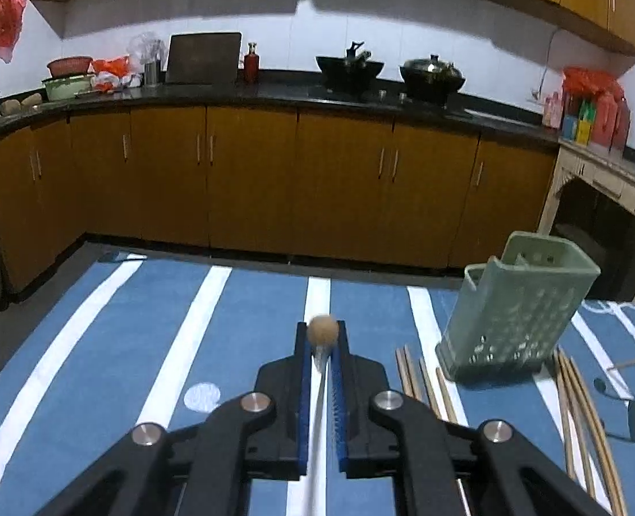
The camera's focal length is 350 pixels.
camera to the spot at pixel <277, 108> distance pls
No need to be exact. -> 127 centimetres
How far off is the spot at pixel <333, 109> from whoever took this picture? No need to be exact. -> 127 centimetres
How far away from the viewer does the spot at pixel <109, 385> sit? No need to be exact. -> 27 centimetres
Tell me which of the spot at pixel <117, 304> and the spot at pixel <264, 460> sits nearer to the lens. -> the spot at pixel <264, 460>
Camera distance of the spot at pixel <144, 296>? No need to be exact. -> 39 centimetres
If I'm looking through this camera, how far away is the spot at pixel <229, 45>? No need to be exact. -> 158 centimetres
